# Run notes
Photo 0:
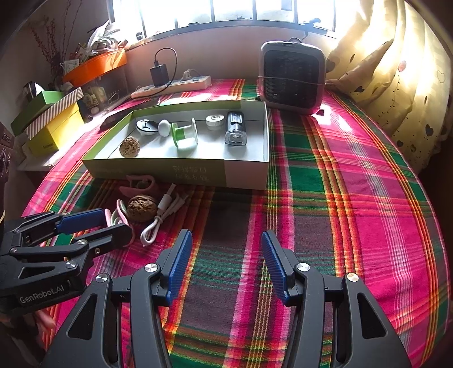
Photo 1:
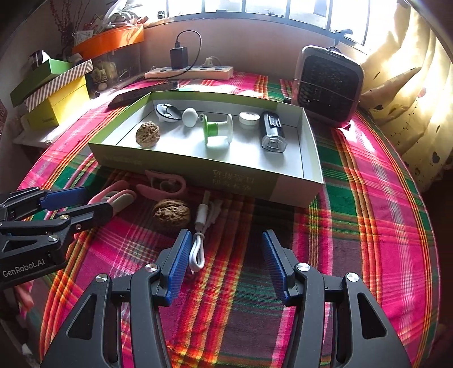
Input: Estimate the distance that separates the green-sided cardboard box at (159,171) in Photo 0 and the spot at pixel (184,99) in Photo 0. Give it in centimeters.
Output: approx. 27.9 centimeters
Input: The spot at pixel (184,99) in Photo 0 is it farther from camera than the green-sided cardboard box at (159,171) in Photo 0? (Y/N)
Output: Y
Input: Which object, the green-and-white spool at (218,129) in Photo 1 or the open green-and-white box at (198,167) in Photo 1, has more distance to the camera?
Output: the green-and-white spool
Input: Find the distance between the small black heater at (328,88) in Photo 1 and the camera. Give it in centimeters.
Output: approx. 20.4 centimeters
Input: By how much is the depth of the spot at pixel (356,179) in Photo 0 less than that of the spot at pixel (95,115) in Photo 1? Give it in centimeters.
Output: 11.1 centimeters
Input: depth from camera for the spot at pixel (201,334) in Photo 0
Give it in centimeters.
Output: approx. 8.7 centimeters
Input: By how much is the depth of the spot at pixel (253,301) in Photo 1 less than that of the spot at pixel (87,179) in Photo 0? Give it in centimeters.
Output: 11.0 centimeters
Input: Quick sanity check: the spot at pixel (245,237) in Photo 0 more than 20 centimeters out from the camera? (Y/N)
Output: N
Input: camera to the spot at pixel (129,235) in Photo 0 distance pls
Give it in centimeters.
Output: approx. 12.4 centimeters
